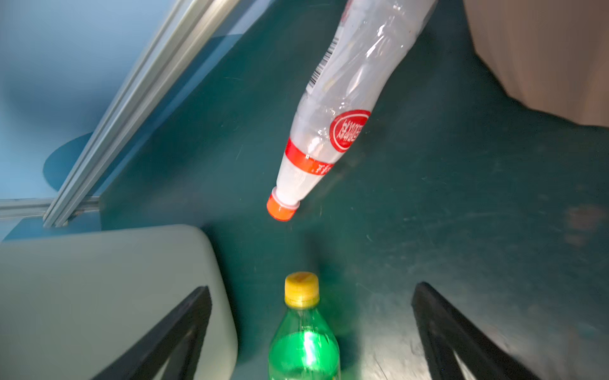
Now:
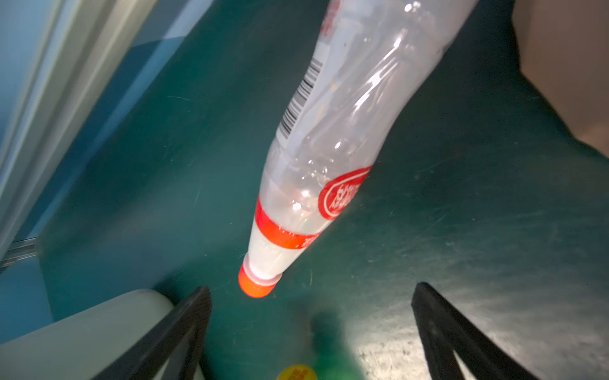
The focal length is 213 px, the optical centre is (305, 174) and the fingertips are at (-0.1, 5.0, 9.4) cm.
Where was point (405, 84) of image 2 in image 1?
[391, 51]
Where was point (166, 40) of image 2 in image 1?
[229, 36]
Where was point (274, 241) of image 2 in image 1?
[298, 166]
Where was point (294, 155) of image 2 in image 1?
[316, 98]
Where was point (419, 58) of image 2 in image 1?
[398, 35]
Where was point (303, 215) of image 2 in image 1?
[319, 144]
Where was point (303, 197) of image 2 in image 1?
[320, 128]
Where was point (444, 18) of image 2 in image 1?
[414, 13]
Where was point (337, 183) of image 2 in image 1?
[343, 118]
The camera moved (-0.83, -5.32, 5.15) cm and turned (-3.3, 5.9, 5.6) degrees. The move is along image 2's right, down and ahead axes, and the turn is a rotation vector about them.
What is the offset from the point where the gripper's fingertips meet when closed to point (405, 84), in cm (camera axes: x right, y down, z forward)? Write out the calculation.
Same point in image 1: (391, 51)
Lens distortion: small, but non-square pixels can throw off triangulation
Depth by eye ≈ 9.2 cm
Right of the camera ≈ 4.3 cm
Down from the camera ≈ -3.6 cm
From the fingertips = (right, down, depth) - fingertips = (4.3, -3.6, 9.2) - (-0.1, 5.0, 9.4) = (4.4, -8.6, -0.2) cm
Between the fingers? no
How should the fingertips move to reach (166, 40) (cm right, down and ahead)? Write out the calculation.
Same point in image 1: (229, 36)
Lens distortion: small, but non-square pixels can throw off triangulation
Depth by eye ≈ 21.0 cm
Right of the camera ≈ -13.7 cm
Down from the camera ≈ -12.4 cm
From the fingertips = (right, down, depth) - fingertips = (-13.7, -12.4, 21.0) - (-0.1, 5.0, 9.4) = (-13.6, -17.4, 11.6) cm
Between the fingers? no
